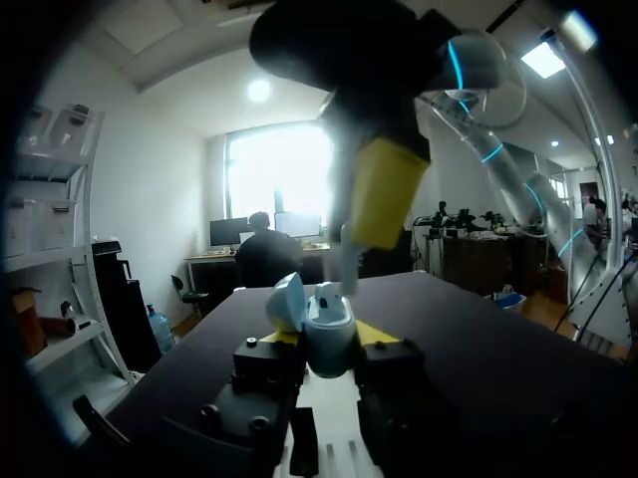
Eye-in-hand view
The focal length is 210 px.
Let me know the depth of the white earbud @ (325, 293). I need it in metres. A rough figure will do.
0.10 metres.
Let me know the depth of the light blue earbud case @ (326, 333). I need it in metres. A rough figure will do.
0.09 metres.
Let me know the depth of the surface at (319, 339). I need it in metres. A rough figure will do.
0.09 metres.
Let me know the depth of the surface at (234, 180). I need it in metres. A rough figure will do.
2.71 metres.
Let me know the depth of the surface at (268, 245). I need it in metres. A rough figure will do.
1.70 metres.
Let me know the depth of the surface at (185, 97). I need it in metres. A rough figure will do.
1.47 metres.
